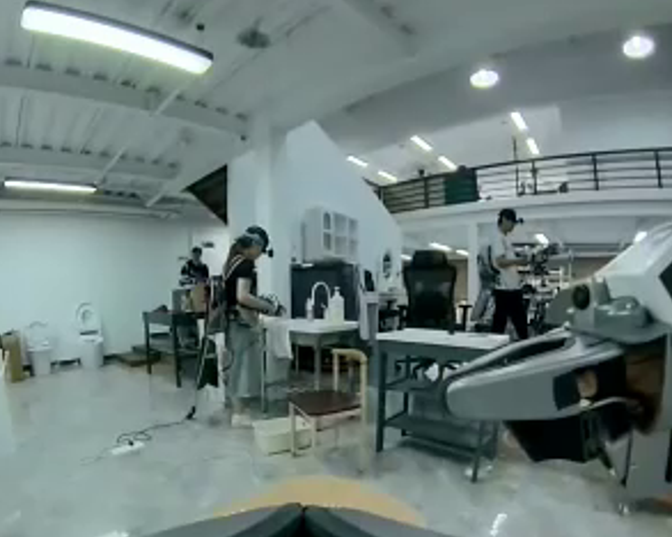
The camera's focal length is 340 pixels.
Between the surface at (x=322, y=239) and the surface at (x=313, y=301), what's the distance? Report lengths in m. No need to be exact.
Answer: Roughly 1.80 meters.
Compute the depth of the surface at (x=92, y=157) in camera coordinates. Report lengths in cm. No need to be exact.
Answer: Roughly 369 centimeters.
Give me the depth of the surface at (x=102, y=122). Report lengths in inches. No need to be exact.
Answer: Roughly 122 inches.
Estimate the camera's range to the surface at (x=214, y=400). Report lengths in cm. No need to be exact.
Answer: Roughly 260 centimeters.
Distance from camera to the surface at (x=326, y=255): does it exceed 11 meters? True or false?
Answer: False.
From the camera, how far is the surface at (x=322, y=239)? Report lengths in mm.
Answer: Roughly 4551 millimeters.
